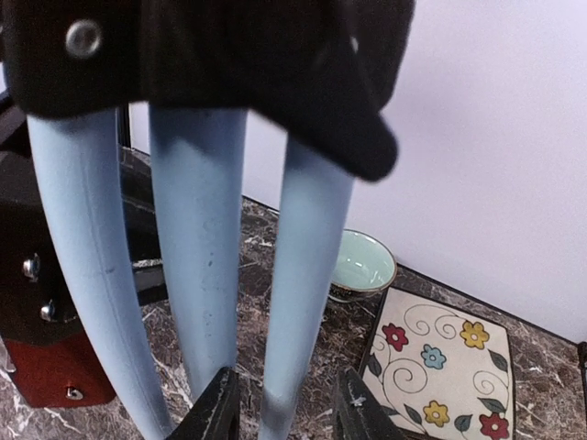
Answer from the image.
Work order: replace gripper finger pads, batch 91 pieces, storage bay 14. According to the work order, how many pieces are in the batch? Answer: The batch contains 91 pieces.
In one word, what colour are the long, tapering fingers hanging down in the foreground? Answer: Blue
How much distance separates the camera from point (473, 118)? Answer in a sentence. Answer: Measured from the camera, point (473, 118) is 37 cm away.
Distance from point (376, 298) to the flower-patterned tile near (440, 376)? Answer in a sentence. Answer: The distance of the flower-patterned tile near (440, 376) from point (376, 298) is about 15 cm.
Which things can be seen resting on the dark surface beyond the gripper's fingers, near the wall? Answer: A bowl and a floral square board
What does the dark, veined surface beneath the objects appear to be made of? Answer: Marble or a marble-look material
